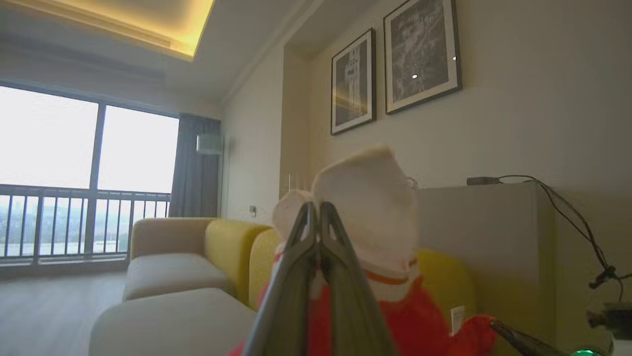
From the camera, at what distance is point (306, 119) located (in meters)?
2.079

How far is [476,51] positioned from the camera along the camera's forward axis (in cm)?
105.8

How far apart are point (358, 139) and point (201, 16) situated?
193.6 centimetres

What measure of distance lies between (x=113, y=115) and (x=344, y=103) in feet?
10.077

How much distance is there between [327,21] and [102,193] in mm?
3172

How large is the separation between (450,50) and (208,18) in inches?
78.95

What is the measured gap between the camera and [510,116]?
0.940 m

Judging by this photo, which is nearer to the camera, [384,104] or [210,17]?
[384,104]

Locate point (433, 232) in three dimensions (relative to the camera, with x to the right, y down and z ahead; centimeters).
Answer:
(42.5, 15.6, 87.3)

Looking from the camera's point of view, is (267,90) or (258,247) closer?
(258,247)

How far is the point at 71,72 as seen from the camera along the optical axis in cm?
257.4

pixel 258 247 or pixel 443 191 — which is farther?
pixel 258 247

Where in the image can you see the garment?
[420, 321]

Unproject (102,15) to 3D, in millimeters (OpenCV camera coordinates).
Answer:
(-1993, -1619, 2106)

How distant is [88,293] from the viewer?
6.525 ft

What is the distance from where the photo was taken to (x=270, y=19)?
2.046m

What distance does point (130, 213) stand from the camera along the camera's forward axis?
9.798ft

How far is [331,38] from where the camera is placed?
6.274ft
